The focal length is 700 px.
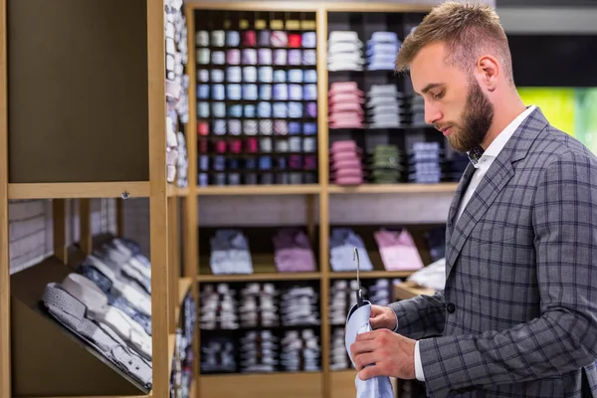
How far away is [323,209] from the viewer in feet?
17.5

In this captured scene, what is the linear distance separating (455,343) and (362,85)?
173 inches

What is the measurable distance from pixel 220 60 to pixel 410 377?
4144mm

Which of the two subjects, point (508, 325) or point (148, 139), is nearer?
point (508, 325)

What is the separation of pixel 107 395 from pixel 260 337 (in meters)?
3.20

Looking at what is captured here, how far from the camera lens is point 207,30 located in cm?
548

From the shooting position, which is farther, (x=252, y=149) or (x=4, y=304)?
(x=252, y=149)

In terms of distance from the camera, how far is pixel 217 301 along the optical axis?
5.35 metres

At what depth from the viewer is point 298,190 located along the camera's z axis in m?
5.29

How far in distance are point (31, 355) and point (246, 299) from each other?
3.17 meters

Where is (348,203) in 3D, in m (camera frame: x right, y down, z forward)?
(0.43, 0.04, 6.05)

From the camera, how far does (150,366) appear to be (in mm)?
2414

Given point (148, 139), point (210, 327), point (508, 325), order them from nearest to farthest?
point (508, 325) → point (148, 139) → point (210, 327)

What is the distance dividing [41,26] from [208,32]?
10.8ft

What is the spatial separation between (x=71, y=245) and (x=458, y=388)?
319cm

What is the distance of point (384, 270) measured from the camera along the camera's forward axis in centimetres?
545

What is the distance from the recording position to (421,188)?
17.7 feet

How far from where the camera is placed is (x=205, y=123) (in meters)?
5.34

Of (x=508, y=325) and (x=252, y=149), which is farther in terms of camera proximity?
(x=252, y=149)

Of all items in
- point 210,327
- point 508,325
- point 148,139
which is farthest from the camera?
point 210,327

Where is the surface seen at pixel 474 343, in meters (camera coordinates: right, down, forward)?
(0.37, 0.31, 1.50)

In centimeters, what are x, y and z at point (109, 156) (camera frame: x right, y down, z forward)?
(-60, -13, 223)

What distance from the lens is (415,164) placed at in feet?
17.9
